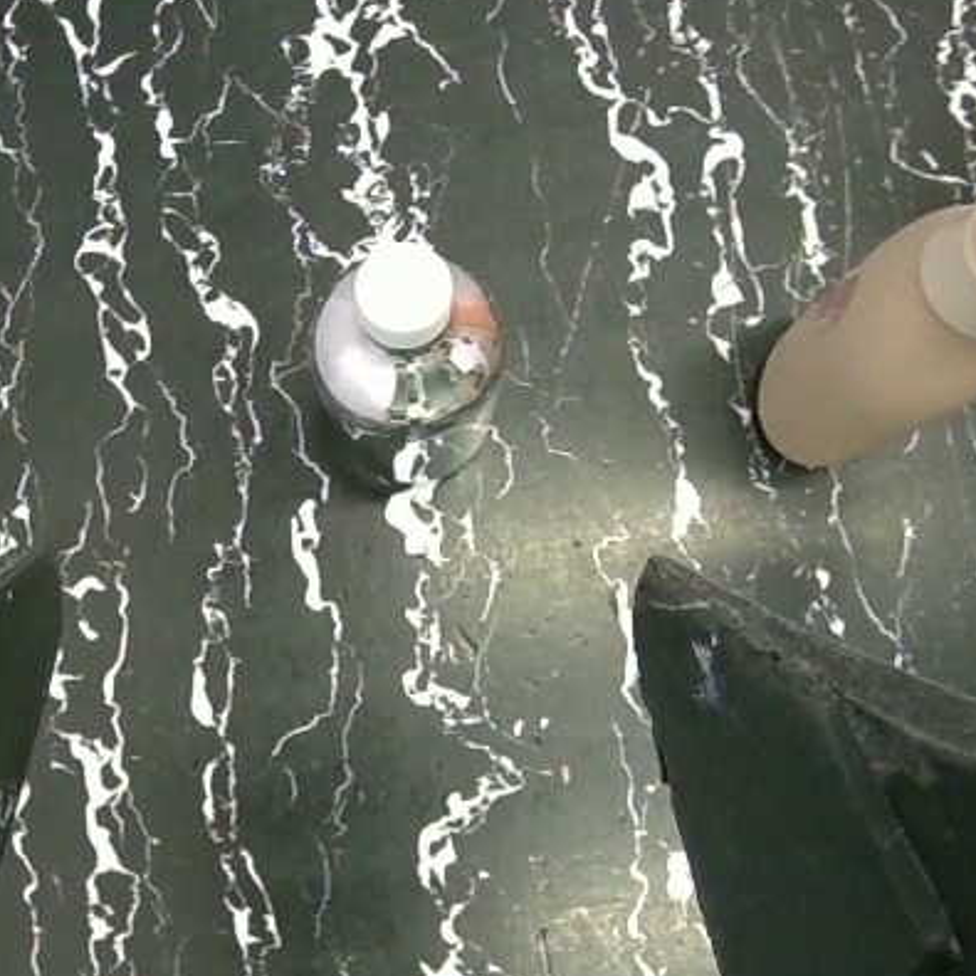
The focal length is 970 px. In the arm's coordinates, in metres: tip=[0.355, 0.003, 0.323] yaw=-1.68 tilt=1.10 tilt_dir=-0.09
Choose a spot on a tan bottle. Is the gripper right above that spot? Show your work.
Tan bottle: at (954, 297)
Going straight down, the gripper lands at: (382, 641)
Gap right in the picture ≈ 0.189 m
Gap up in the picture ≈ 0.102 m
Picture right, in the arm's axes = (cos(yaw), sin(yaw)) = (cos(-1.68), sin(-1.68)) = (-0.109, -0.994)
Picture up, in the arm's axes = (-sin(yaw), cos(yaw)) = (0.994, -0.109)
Move = gap right × picture right + gap up × picture up = 0.189 × (-0.109, -0.994) + 0.102 × (0.994, -0.109) = (0.081, -0.199) m
New position = tip + move = (0.355, 0.003) + (0.081, -0.199) = (0.436, -0.196) m
Length of the move = √(0.081² + (-0.199)²) = 0.215 m
Lined up (within 0.02 m)? 0.215 ≥ 0.02, so no
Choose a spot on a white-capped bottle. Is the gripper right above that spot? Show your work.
White-capped bottle: at (406, 347)
Going straight down, the gripper lands at: (382, 641)
Gap right in the picture ≈ 0.011 m
Gap up in the picture ≈ 0.089 m
Picture right, in the arm's axes = (cos(yaw), sin(yaw)) = (cos(-1.68), sin(-1.68)) = (-0.109, -0.994)
Picture up, in the arm's axes = (-sin(yaw), cos(yaw)) = (0.994, -0.109)
Move = gap right × picture right + gap up × picture up = 0.011 × (-0.109, -0.994) + 0.089 × (0.994, -0.109) = (0.087, -0.021) m
New position = tip + move = (0.355, 0.003) + (0.087, -0.021) = (0.442, -0.018) m
Length of the move = √(0.087² + (-0.021)²) = 0.089 m
Lined up (within 0.02 m)? 0.089 ≥ 0.02, so no
